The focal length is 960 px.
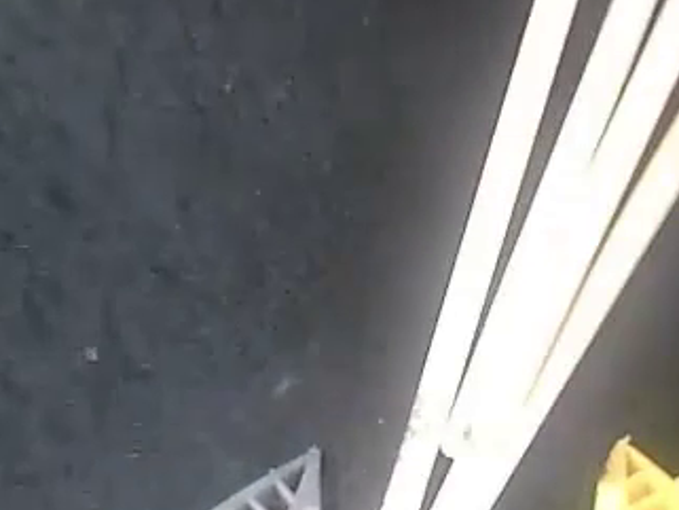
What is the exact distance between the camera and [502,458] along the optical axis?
145 millimetres

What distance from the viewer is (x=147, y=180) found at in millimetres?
151

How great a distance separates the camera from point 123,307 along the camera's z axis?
15.2 cm

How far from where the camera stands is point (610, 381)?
14.2 cm

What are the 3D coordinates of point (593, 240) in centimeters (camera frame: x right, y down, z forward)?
(3.7, -0.2, 14.0)

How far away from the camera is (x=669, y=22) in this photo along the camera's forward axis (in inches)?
5.38

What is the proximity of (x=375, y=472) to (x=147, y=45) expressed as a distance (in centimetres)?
7.4

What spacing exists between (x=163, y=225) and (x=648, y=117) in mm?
74

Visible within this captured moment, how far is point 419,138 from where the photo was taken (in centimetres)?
14.6

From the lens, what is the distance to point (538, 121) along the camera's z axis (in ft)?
0.464

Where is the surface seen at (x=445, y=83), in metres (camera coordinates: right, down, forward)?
(0.016, -0.025, 0.145)

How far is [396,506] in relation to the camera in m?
0.148

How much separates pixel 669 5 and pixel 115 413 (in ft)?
0.338

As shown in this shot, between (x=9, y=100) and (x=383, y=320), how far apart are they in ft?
0.214

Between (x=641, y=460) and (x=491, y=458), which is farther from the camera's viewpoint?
(x=491, y=458)

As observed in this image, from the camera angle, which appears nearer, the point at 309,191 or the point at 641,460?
the point at 641,460

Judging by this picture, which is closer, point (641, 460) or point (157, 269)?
point (641, 460)

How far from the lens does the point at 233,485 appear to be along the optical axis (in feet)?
0.498

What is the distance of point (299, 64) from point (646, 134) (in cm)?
5.3

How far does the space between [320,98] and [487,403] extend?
53mm

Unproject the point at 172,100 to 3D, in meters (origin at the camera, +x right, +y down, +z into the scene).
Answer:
(-0.025, -0.023, 0.152)
